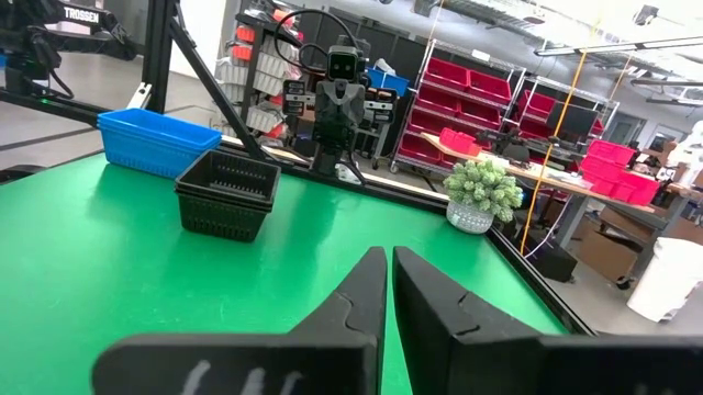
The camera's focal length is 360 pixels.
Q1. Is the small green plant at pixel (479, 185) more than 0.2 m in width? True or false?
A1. false

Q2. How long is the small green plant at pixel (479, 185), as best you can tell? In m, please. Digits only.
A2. 0.134

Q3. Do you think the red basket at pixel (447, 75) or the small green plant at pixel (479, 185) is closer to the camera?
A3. small green plant

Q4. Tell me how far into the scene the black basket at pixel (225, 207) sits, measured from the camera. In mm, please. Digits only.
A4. 405

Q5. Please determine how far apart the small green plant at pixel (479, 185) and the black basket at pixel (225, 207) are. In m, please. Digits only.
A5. 0.452

